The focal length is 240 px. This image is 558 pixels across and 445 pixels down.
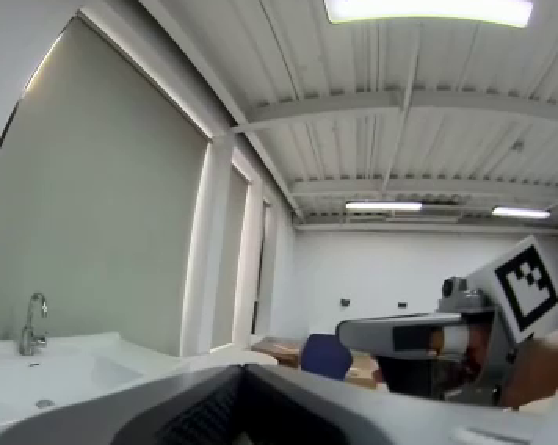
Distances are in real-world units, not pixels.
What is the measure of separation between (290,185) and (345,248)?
1.858m

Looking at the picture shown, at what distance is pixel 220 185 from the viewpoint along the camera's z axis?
2143 mm

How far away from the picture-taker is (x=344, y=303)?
448.8 centimetres

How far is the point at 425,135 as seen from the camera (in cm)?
251.6

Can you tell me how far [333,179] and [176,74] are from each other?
274.8 centimetres

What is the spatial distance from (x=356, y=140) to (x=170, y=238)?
7.710 ft

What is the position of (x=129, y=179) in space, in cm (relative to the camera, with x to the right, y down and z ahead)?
(-93.9, -30.0, 132.0)

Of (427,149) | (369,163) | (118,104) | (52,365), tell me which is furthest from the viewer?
(369,163)

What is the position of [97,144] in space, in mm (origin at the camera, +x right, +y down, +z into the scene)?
(-1005, -479, 1092)

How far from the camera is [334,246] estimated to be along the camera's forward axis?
4.860m

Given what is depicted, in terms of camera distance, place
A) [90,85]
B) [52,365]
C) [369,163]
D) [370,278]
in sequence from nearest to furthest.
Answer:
[52,365]
[90,85]
[369,163]
[370,278]

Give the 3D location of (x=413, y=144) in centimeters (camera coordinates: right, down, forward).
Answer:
(162.6, -95.3, 272.4)

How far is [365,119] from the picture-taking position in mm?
2434

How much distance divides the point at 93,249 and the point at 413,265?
4973mm

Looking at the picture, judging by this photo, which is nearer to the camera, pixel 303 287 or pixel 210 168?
pixel 210 168

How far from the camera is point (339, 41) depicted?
63.17 inches

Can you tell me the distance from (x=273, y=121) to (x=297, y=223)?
9.510 feet

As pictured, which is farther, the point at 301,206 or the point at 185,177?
the point at 301,206

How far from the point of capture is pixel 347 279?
4.612m

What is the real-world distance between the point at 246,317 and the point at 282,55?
2.711 metres

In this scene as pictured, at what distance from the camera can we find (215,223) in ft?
6.716

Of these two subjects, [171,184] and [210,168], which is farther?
[210,168]

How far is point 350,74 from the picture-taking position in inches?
74.52
